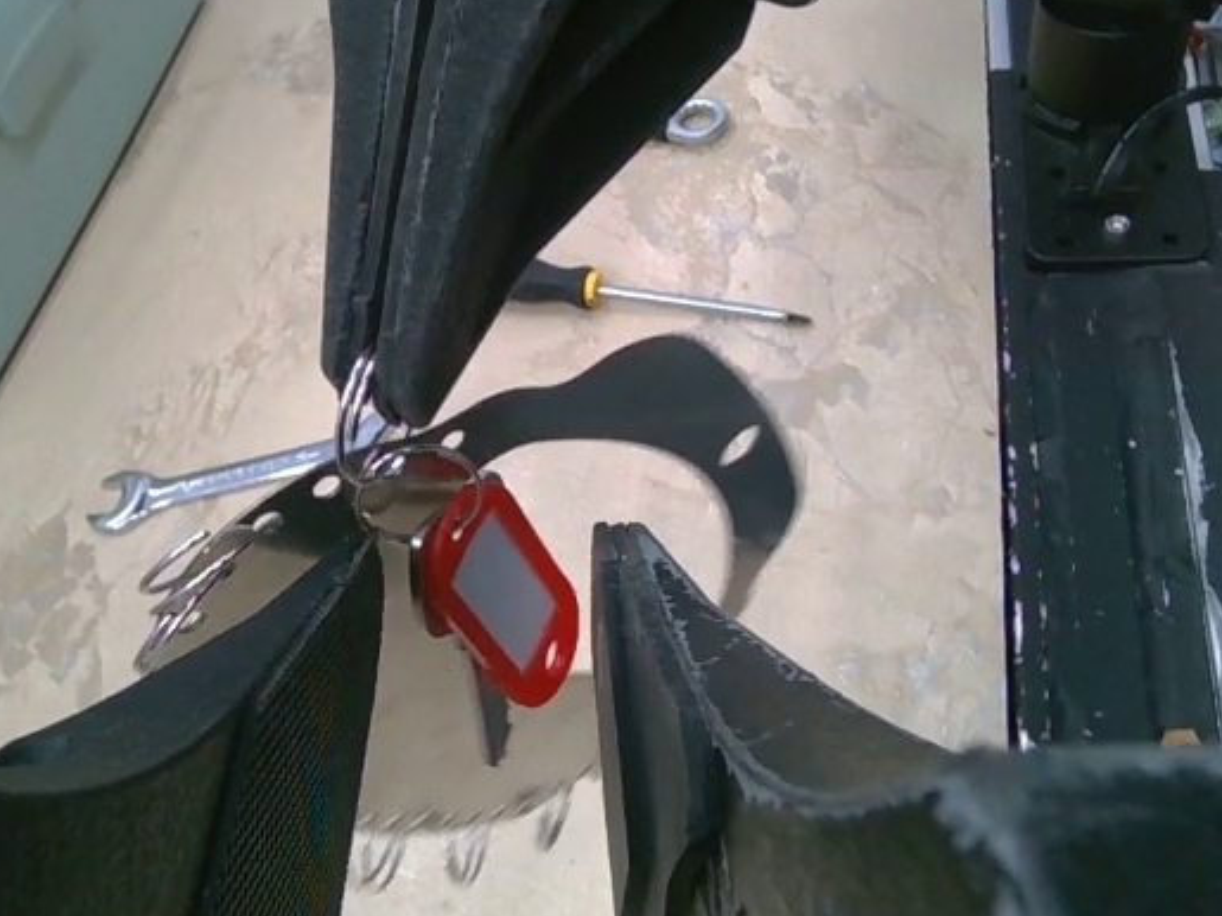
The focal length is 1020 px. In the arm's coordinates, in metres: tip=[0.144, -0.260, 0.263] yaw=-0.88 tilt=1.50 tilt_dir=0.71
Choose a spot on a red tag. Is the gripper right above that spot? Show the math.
Red tag: pixel (492, 580)
Where the gripper would land: (499, 541)
Offset right in the image ≈ -0.002 m
Offset up in the image ≈ -0.004 m
Image right, in the arm's axes = (cos(yaw), sin(yaw)) = (cos(-0.88), sin(-0.88)) = (0.637, -0.771)
Image up, in the arm's axes = (-sin(yaw), cos(yaw)) = (0.771, 0.637)
Move = offset right · image right + offset up · image up = -0.002 · (0.637, -0.771) + (-0.004) · (0.771, 0.637) = (-0.004, -0.001) m
Goal = tip + move = (0.144, -0.260) + (-0.004, -0.001) = (0.140, -0.261) m
Length of the move = √((-0.004)² + (-0.001)²) = 0.004 m
Lined up (within 0.02 m)? 0.004 < 0.02, so yes
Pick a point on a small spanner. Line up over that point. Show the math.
Small spanner: pixel (150, 494)
Where the gripper would land: (499, 541)
Offset right in the image ≈ -0.265 m
Offset up in the image ≈ 0.185 m
Image right, in the arm's axes = (cos(yaw), sin(yaw)) = (cos(-0.88), sin(-0.88)) = (0.637, -0.771)
Image up, in the arm's axes = (-sin(yaw), cos(yaw)) = (0.771, 0.637)
Move = offset right · image right + offset up · image up = -0.265 · (0.637, -0.771) + 0.185 · (0.771, 0.637) = (-0.026, 0.322) m
Goal = tip + move = (0.144, -0.260) + (-0.026, 0.322) = (0.118, 0.062) m
Length of the move = √((-0.026)² + 0.322²) = 0.323 m
Lined up before the move (within 0.02 m)? 0.323 ≥ 0.02, so no
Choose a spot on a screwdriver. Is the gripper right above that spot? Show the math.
Screwdriver: pixel (577, 281)
Where the gripper would land: (499, 541)
Offset right in the image ≈ -0.043 m (as if seen from straight overhead; perspective puts the point's pixel right of the landing spot)
Offset up in the image ≈ 0.257 m
Image right, in the arm's axes = (cos(yaw), sin(yaw)) = (cos(-0.88), sin(-0.88)) = (0.637, -0.771)
Image up, in the arm's axes = (-sin(yaw), cos(yaw)) = (0.771, 0.637)
Move = offset right · image right + offset up · image up = -0.043 · (0.637, -0.771) + 0.257 · (0.771, 0.637) = (0.171, 0.197) m
Goal = tip + move = (0.144, -0.260) + (0.171, 0.197) = (0.315, -0.063) m
Length of the move = √(0.171² + 0.197²) = 0.261 m
Lined up (within 0.02 m)? 0.261 ≥ 0.02, so no
